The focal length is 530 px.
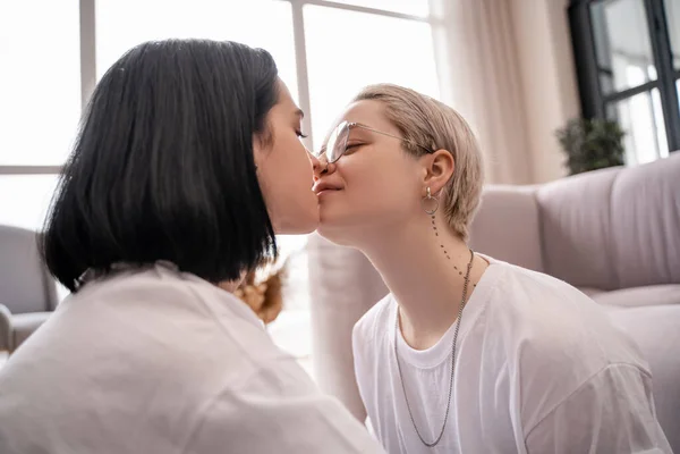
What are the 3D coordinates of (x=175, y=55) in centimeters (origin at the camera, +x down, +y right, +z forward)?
(-22, -22, 69)

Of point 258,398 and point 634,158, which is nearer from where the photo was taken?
point 258,398

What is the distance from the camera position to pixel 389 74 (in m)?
4.53

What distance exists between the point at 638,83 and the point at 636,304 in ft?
9.79

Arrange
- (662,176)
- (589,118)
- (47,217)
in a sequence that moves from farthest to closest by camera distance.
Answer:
(589,118) > (662,176) > (47,217)

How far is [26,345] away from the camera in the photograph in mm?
538

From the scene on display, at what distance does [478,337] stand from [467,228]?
0.33 metres

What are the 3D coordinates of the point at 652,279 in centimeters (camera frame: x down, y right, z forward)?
(24, 143, 240)

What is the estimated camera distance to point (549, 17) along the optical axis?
4.77 metres

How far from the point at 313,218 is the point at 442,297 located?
34 centimetres

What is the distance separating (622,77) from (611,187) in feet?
8.17

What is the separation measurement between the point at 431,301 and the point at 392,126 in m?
0.40

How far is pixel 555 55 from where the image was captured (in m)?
4.78

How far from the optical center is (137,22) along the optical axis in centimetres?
363

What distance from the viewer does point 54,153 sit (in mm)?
3357

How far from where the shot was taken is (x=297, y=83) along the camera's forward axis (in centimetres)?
413

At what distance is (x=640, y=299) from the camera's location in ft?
7.16

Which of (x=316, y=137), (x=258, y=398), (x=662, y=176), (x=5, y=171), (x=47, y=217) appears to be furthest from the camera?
(x=316, y=137)

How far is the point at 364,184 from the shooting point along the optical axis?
112cm

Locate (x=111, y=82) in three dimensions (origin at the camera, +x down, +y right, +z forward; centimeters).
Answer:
(-19, -30, 69)

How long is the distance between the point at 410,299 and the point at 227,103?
25.5 inches

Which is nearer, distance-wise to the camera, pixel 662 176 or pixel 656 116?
pixel 662 176

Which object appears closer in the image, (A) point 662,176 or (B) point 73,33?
(A) point 662,176
